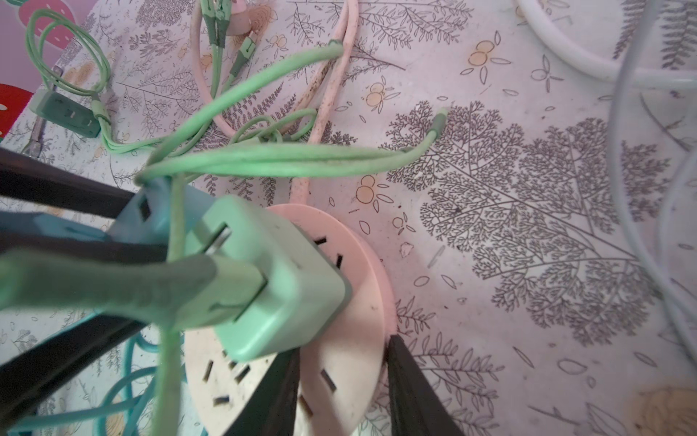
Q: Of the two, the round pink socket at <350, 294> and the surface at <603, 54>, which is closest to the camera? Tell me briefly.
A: The round pink socket at <350, 294> is closest.
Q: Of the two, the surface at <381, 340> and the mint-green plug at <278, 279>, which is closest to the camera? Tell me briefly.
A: The mint-green plug at <278, 279> is closest.
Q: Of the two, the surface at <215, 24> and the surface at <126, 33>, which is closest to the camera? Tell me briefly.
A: The surface at <215, 24> is closest.
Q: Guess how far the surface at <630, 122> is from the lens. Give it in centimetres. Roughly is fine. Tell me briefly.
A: 11 cm or so.
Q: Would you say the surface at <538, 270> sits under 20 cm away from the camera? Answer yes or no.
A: Yes.
